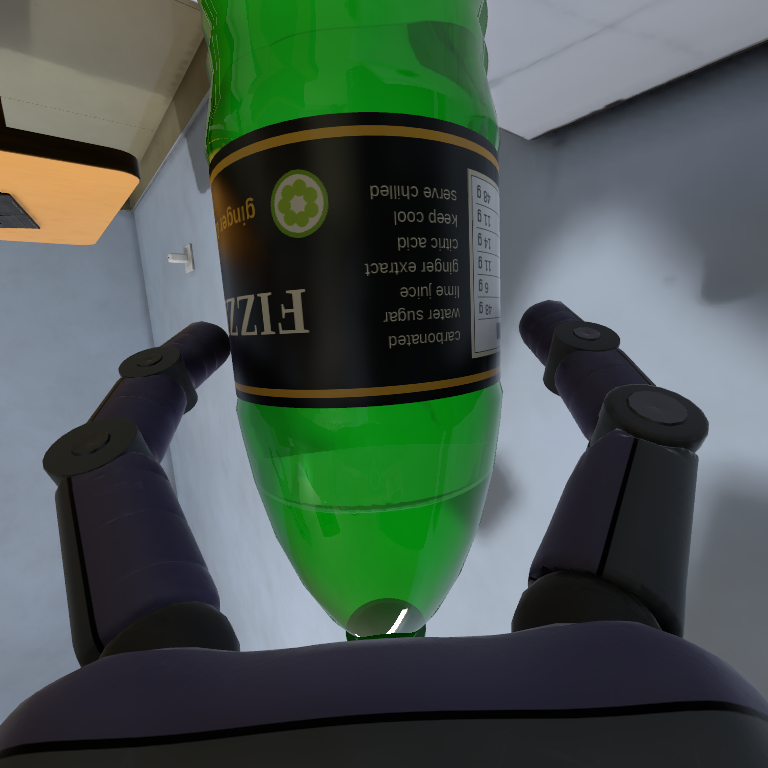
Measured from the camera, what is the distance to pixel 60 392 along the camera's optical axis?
1.775 meters

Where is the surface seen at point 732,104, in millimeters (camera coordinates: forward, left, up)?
(280, -247, 198)

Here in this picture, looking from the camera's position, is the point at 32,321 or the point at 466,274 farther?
the point at 32,321

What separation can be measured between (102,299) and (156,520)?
2225mm

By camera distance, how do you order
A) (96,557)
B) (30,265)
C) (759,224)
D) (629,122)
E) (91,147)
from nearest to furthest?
(96,557)
(759,224)
(629,122)
(91,147)
(30,265)

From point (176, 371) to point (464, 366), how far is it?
0.080 metres

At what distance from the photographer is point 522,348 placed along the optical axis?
1.421 feet

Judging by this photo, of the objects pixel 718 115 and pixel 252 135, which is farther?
pixel 718 115

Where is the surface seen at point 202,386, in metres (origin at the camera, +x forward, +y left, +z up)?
(1.433, 0.660, -0.009)

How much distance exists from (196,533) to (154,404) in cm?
211.5

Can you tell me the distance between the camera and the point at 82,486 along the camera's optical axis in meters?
0.074

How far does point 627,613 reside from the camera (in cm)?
5.2

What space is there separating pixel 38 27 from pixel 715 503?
4.856ft

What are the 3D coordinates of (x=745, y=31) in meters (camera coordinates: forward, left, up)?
(0.239, -0.219, 0.214)

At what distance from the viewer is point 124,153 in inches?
20.76

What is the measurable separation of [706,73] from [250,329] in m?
0.389

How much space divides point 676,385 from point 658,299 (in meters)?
0.074

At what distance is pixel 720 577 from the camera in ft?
1.072

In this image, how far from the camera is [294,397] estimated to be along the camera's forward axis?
10.2 cm

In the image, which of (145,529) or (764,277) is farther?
(764,277)

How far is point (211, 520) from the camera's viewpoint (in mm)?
1632

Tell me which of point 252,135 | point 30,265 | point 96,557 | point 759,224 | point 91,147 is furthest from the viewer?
point 30,265

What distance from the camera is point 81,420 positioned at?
6.012ft
